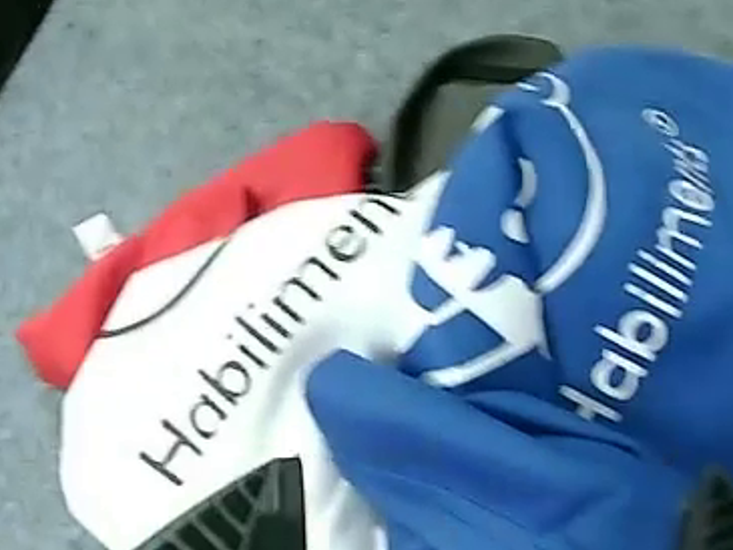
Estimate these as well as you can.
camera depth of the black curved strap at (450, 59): 0.352m
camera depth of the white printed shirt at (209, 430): 0.289m
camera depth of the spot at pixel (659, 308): 0.284m
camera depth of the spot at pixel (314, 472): 0.287m
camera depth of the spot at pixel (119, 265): 0.363m
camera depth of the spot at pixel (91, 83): 0.468m
